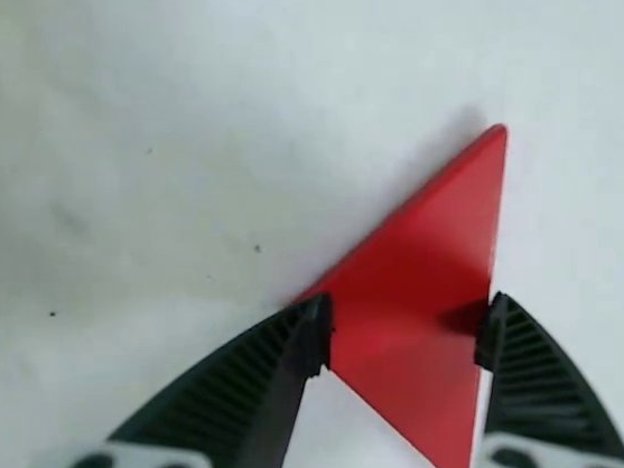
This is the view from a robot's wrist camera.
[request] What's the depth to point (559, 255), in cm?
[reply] About 13 cm
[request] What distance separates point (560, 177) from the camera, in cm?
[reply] About 12 cm
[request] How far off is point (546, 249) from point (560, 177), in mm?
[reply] About 19 mm
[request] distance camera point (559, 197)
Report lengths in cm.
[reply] About 12 cm
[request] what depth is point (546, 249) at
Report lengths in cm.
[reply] About 13 cm
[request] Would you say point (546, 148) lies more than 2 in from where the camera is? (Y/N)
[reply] Y
